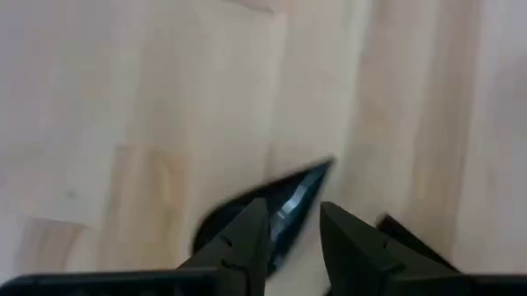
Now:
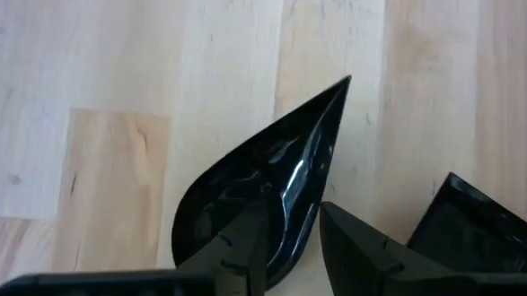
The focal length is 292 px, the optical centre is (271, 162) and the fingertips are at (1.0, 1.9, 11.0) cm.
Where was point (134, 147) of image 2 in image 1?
[162, 178]
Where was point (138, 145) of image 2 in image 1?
[165, 177]
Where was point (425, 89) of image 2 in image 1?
[378, 148]
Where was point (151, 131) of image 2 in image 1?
[175, 168]
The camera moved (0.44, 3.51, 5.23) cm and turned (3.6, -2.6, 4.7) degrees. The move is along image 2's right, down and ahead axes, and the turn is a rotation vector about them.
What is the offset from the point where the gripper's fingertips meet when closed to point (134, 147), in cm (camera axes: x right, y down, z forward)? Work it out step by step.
In image 1: (162, 178)
Lens distortion: small
Corrected for the turn = (162, 178) rotated by (-3.6, 2.6, -4.7) degrees = (179, 204)
Shift in y = 204 - 147 = 57 px
Pixels from centre = 204 - 162 = 42 px
Depth = (focal length · move down - pixels from centre · move ahead) / shift = (292 · 3.51 - 42 · 5.23) / 57 = (1024.92 - 219.66) / 57 = 805.26 / 57 = 14.1 cm
Right of the camera = (x - centre x) · depth / focal length = (134 - 271) · 14.1 / 292 = -6.6 cm
Down from the camera = (y - centre y) · depth / focal length = (147 - 162) · 14.1 / 292 = -0.7 cm
From the fingertips = (right, down, depth) - fingertips = (-6.6, -0.7, 14.1) - (1.0, 1.9, 11.0) = (-7.6, -2.6, 3.1) cm
Would closing now pinch that exact spot? no
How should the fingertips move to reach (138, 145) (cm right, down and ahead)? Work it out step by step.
In image 1: (165, 177)
Lens distortion: small
Corrected for the turn = (165, 177) rotated by (-3.6, 2.6, -4.7) degrees = (181, 203)
Shift in y = 203 - 145 = 58 px
Pixels from centre = 203 - 162 = 41 px
Depth = (focal length · move down - pixels from centre · move ahead) / shift = (292 · 3.51 - 41 · 5.23) / 58 = (1024.92 - 214.43) / 58 = 810.49 / 58 = 14.0 cm
Right of the camera = (x - centre x) · depth / focal length = (138 - 271) · 14.0 / 292 = -6.4 cm
Down from the camera = (y - centre y) · depth / focal length = (145 - 162) · 14.0 / 292 = -0.8 cm
From the fingertips = (right, down, depth) - fingertips = (-6.4, -0.8, 14.0) - (1.0, 1.9, 11.0) = (-7.4, -2.7, 3.0) cm
Would closing now pinch that exact spot? no
